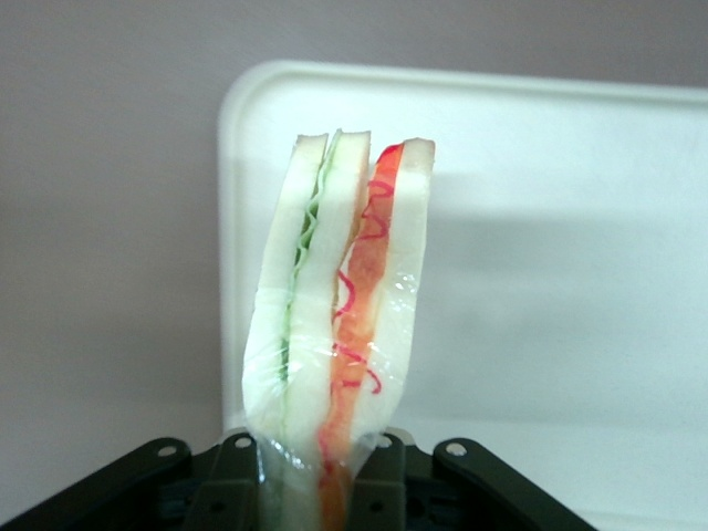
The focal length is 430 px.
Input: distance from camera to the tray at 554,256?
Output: The tray at 554,256 sits about 22.8 cm away.
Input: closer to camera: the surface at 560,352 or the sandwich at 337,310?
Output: The sandwich at 337,310, by the look of it.
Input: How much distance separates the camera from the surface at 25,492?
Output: Roughly 29.3 cm.
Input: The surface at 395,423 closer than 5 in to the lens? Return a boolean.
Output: false
